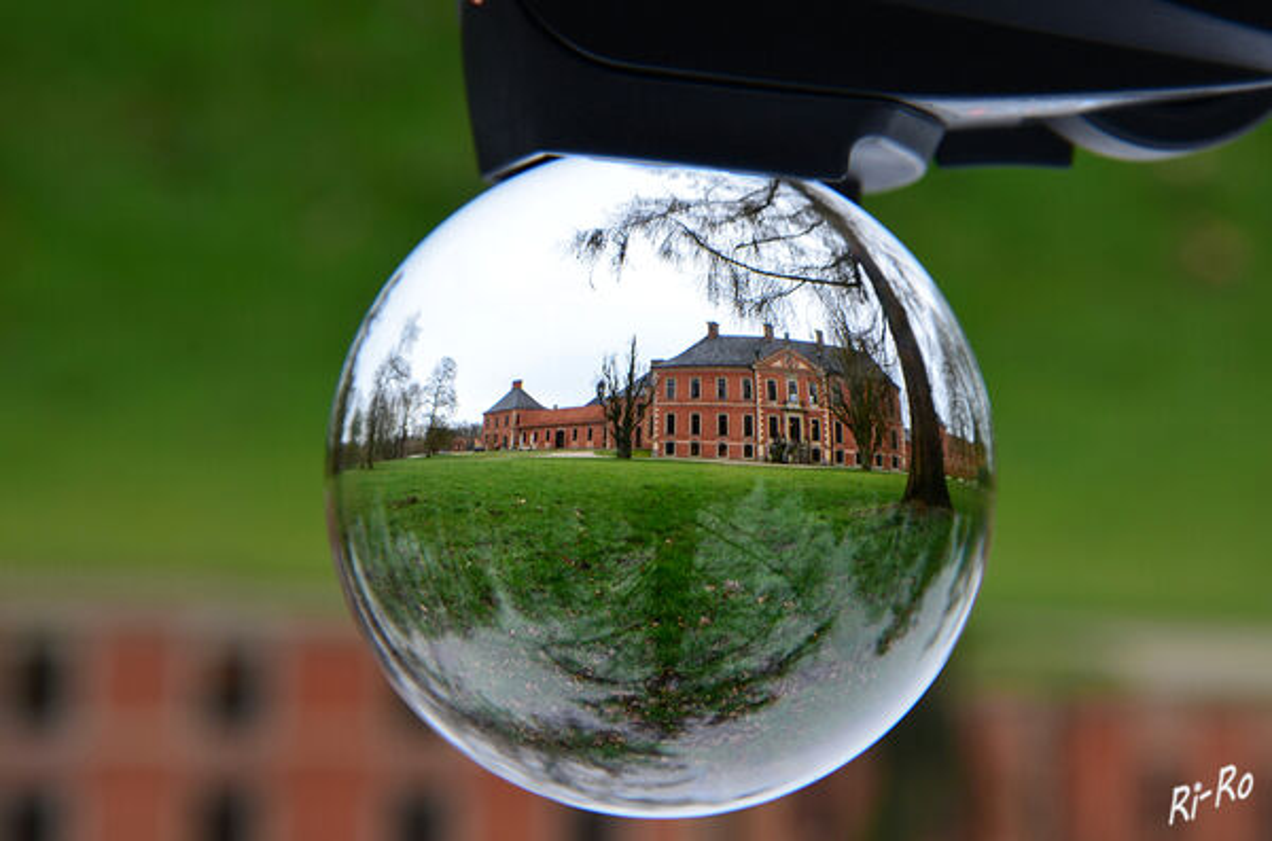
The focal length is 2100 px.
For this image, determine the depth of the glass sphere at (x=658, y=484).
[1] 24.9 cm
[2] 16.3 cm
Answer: 1
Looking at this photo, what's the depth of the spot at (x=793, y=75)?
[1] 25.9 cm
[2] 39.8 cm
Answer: 1
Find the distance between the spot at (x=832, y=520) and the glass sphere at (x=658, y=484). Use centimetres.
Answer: 2.2 cm.
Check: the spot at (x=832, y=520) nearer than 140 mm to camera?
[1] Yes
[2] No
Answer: 2
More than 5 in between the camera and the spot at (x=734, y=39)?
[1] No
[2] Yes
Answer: 2
